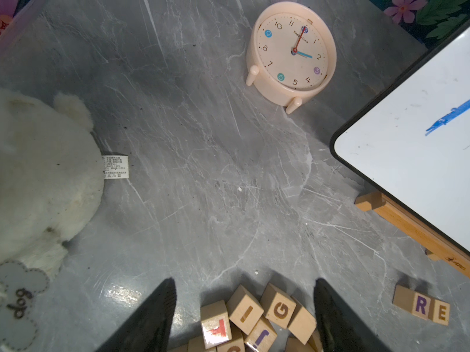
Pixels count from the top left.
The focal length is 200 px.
Question: Along the approach direction, how far must the gripper still advance to reach the small cream clock?
Answer: 9.9 inches.

Question: Along the approach direction, how far must the gripper still advance to reach the wooden stand @ 375,202?
Answer: 6.1 inches.

Question: Along the approach direction, how far must the gripper still advance to reach the white plush dog?
Answer: 2.7 inches.

Question: Gripper-frame vertical error to the small cream clock?
Answer: 4.4 inches up.

Question: Seen from my wrist camera, is the white plush dog above or below my line, and how far?
Answer: 1.7 inches up.

Question: left shift needed to align gripper with the white plush dog?
Answer: Yes.

